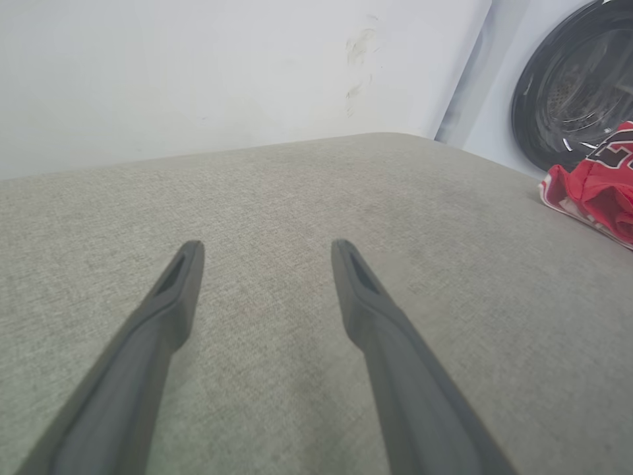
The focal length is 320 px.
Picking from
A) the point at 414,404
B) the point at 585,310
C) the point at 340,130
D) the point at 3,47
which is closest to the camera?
the point at 414,404

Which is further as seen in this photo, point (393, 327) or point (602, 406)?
point (602, 406)

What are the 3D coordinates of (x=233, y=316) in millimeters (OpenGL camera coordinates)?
(-38, -36, -146)

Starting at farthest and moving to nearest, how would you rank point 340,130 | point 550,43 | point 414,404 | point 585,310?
point 550,43, point 340,130, point 585,310, point 414,404

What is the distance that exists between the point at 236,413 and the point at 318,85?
0.650 meters

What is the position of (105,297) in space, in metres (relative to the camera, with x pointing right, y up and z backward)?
(-0.096, -0.027, -0.138)

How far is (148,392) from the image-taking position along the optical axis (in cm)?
6.3

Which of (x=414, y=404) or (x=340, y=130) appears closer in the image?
(x=414, y=404)

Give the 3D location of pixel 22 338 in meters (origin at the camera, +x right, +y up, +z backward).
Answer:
(-0.115, -0.040, -0.113)

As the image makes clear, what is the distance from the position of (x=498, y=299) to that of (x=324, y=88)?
0.581 m

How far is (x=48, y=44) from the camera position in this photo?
0.316m

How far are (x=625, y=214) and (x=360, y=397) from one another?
1.156 ft

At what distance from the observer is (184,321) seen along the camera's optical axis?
0.263ft

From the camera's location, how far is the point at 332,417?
0.398 feet

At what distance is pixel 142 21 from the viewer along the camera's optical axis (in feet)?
1.218

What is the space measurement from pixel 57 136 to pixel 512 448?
0.512 m

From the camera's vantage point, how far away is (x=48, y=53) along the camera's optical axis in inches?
12.59

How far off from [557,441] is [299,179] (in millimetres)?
236

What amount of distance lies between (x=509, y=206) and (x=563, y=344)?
18.7cm

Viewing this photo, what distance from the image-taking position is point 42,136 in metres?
0.355

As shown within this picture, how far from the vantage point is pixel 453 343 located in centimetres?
16.6

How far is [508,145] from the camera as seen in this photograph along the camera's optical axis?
106.6 cm

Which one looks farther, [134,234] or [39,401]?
[134,234]
